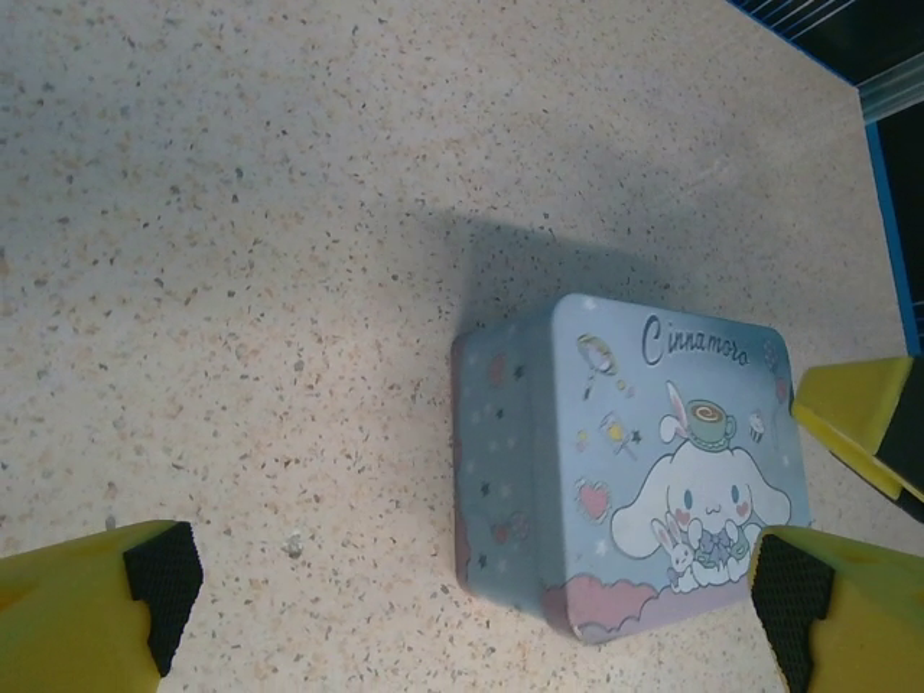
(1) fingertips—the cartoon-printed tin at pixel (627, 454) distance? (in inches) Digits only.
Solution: 5.6
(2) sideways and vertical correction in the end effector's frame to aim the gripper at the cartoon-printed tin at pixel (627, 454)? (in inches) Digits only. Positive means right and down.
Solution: [2.4, 2.6]
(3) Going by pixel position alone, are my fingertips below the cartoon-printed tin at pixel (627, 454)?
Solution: yes
